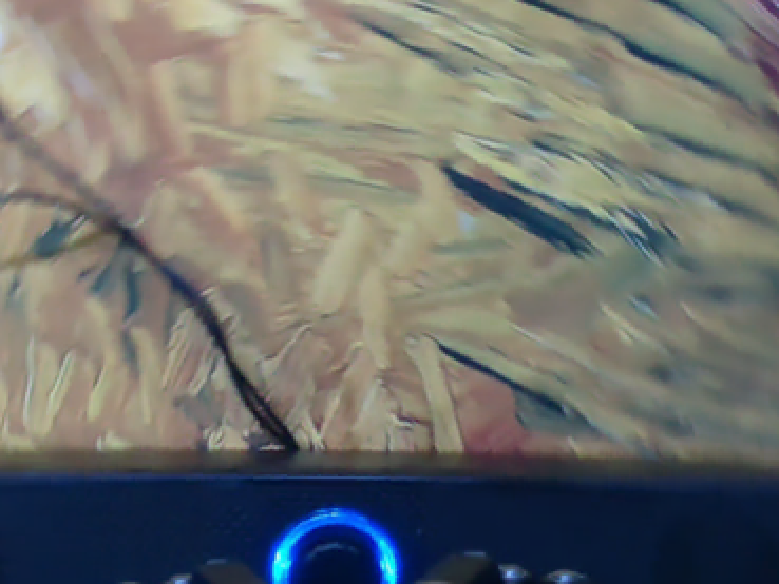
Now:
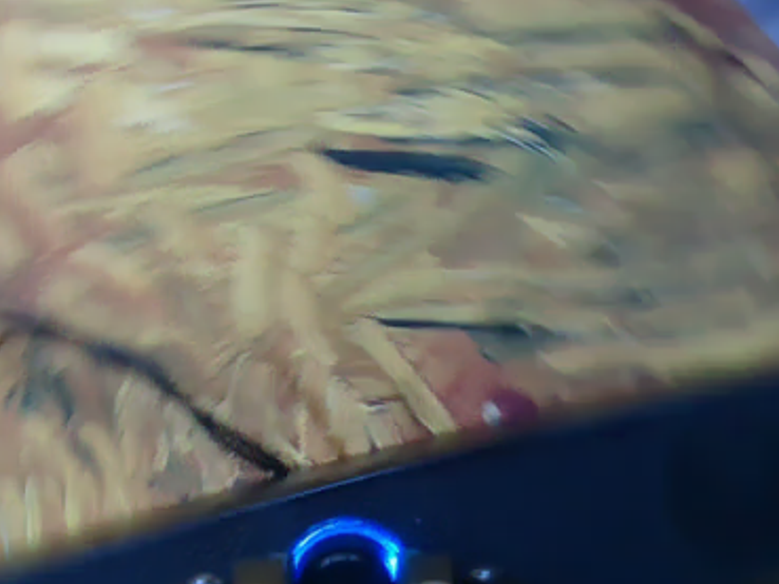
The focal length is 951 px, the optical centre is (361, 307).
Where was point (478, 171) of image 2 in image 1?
[578, 244]
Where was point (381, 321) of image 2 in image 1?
[440, 347]
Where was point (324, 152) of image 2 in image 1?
[445, 169]
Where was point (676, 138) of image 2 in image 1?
[765, 286]
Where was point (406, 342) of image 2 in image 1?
[455, 375]
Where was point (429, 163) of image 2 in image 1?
[536, 218]
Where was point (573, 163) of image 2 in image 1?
[665, 271]
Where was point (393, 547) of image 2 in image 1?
[390, 551]
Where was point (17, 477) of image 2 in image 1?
[60, 347]
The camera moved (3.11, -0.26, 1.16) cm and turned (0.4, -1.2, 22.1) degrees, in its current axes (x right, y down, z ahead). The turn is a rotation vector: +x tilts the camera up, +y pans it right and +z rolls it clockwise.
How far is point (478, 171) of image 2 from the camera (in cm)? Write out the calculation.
Same point in image 1: (578, 244)
Lens distortion: small
With the camera's turn undone = (578, 244) rotated by (-0.4, 1.2, -22.1) degrees = (560, 169)
Parallax in x = 560 - 478 = 82 px
Pixels from centre = 560 - 361 = 199 px
Depth = (focal length * move right - pixels from centre * move ahead) / parallax = (951 * 3.11 - 199 * 1.16) / 82 = (2957.61 - 230.84) / 82 = 2726.77 / 82 = 33.3 cm
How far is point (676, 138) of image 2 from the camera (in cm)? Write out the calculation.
Same point in image 1: (765, 286)
Lens distortion: small
With the camera's turn undone = (765, 286) rotated by (-0.4, 1.2, -22.1) degrees = (751, 137)
Parallax in x = 751 - 676 = 75 px
Pixels from centre = 751 - 361 = 390 px
Depth = (focal length * move right - pixels from centre * move ahead) / parallax = (951 * 3.11 - 390 * 1.16) / 75 = (2957.61 - 452.4) / 75 = 2505.21 / 75 = 33.4 cm
